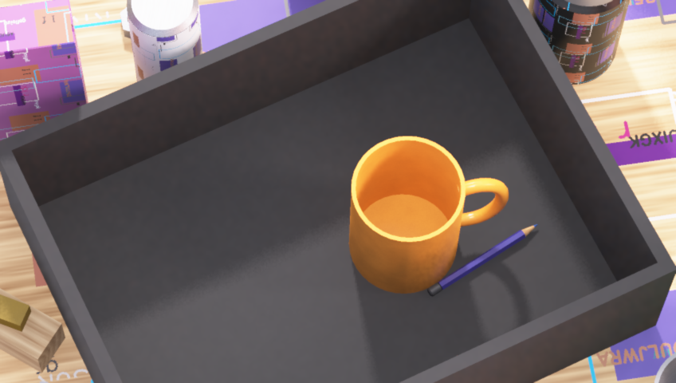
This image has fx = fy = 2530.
Could you estimate how far the mug at pixel (411,207) is from the camera? Answer in m. around 1.93 meters
Looking at this photo, what's the depth of the pencil at pixel (479,261)? Answer in m. around 1.92 meters
Camera-to-point at (393,78) range? Answer in m. around 1.98 meters
What's the depth of the point at (160,155) in this frame? Answer in m. around 1.95 meters
How far back from the lens is the point at (50,237)? Answer in m. around 1.80 meters
What's the depth of the can at pixel (163,33) in this frame? Answer in m. around 1.85 meters
Please give distance of the pencil at pixel (479,261) from the mug at pixel (411,207). Answer in m. around 0.07 meters
In the actual world, the point at (50,237) is how far from the can at pixel (163,33)? Answer in m. around 0.17 meters
